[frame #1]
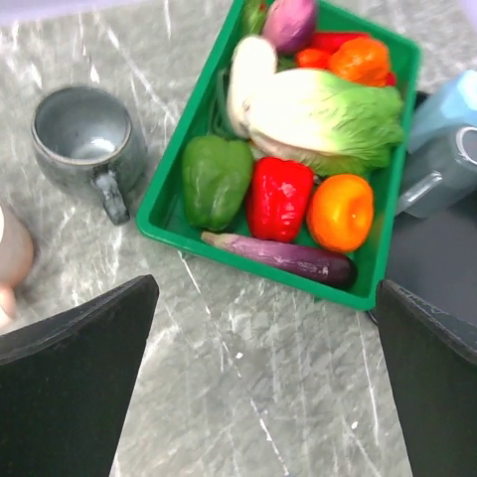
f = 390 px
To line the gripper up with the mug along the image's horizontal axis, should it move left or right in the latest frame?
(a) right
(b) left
b
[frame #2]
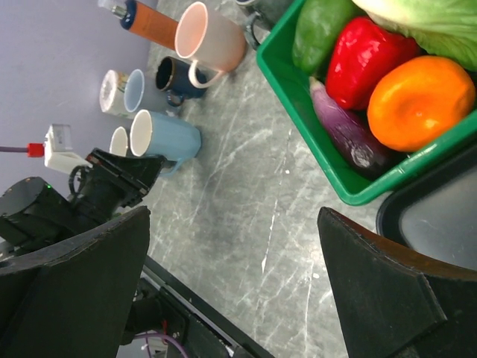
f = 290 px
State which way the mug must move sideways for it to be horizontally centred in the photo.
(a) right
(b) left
a
